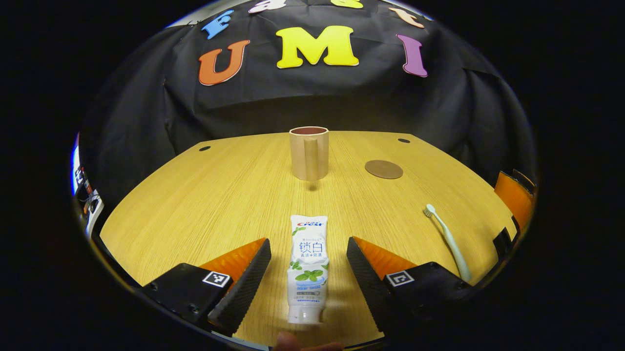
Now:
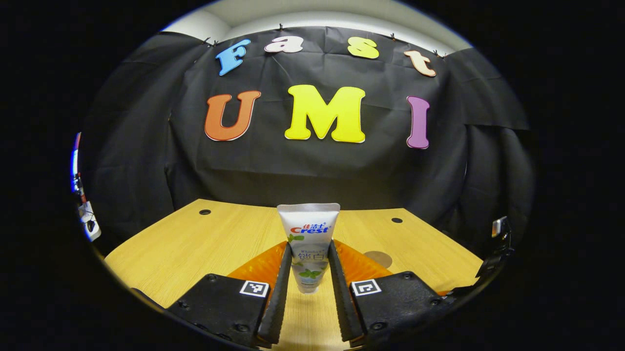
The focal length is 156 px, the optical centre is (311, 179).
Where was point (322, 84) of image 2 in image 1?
[308, 25]
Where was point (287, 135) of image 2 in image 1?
[279, 65]
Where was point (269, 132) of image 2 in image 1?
[262, 66]
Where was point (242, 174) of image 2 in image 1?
[239, 107]
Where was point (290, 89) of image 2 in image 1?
[278, 33]
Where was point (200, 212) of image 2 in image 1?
[200, 150]
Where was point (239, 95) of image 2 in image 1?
[229, 47]
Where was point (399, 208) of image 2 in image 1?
[405, 133]
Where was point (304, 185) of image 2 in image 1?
[301, 108]
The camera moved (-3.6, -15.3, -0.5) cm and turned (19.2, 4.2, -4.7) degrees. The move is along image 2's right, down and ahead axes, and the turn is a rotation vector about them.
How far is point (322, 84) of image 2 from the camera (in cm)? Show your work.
Match in image 1: (308, 25)
Lens distortion: too large to triangulate
Depth by eye ≈ 58.5 cm
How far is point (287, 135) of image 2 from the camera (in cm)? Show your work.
Match in image 1: (279, 65)
Lens distortion: too large to triangulate
Depth by eye ≈ 62.1 cm
